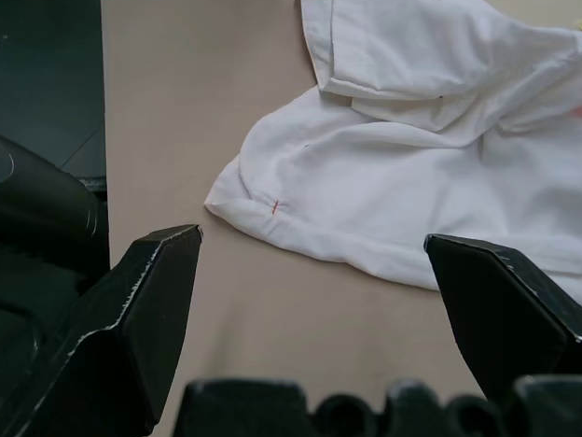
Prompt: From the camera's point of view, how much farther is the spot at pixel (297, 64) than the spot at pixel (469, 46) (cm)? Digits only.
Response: 5.3

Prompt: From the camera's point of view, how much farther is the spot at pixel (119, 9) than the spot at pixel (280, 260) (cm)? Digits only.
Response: 8.8

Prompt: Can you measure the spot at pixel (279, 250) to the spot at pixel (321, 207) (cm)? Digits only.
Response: 3.9

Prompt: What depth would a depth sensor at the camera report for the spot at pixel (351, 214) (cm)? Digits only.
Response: 23.6

